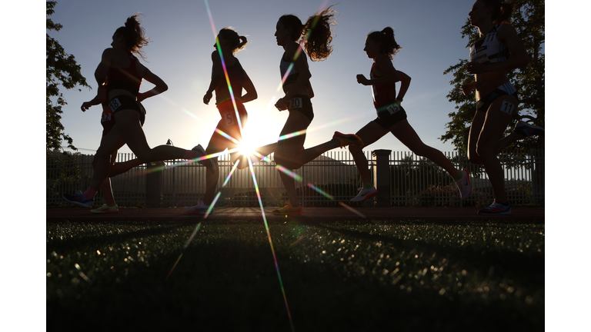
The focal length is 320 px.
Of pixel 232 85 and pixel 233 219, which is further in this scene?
pixel 232 85

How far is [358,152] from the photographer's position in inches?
166

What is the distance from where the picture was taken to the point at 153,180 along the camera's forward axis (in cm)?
1393

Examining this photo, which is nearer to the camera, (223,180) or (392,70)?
(392,70)

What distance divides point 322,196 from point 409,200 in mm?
4136

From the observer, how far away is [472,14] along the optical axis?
3877 mm

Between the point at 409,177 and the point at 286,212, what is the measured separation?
13.0 m

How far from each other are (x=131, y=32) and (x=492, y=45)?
13.8 feet

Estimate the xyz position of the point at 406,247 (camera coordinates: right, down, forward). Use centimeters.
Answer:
(56, 41, 162)

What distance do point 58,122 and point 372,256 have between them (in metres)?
23.4

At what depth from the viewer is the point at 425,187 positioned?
15773 millimetres

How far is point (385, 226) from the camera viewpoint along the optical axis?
299 centimetres

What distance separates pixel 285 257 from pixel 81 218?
3.39 metres

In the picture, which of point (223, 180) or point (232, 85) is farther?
point (223, 180)

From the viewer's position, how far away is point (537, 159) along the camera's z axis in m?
16.4

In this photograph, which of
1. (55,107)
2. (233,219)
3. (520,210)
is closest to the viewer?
(233,219)

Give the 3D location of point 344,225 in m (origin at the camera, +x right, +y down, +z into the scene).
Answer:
(0.47, 0.58, 3.10)

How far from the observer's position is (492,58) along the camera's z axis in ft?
12.0

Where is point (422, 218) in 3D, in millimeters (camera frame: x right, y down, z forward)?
(1488, 616, 3748)

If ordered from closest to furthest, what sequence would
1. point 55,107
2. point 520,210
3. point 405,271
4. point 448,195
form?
point 405,271 → point 520,210 → point 448,195 → point 55,107

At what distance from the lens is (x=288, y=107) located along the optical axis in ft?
12.5

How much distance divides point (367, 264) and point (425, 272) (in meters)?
0.22

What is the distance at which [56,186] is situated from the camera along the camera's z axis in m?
16.5
